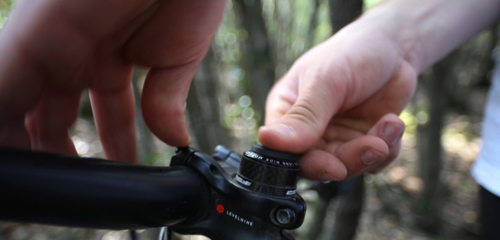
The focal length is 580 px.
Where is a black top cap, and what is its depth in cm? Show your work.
Position in the image: (274, 153)
Edge pixels: (251, 147), (298, 158)
Apparent span = sqrt((298 - 251)**2 + (158 - 147)**2) = 48 px
Real span ~ 3.0 cm
Depth = focal length * real span / apparent span = 580 * 3.0 / 48 = 36.2 cm
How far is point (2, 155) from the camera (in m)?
0.296
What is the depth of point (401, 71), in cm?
49.7
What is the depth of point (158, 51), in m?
0.396
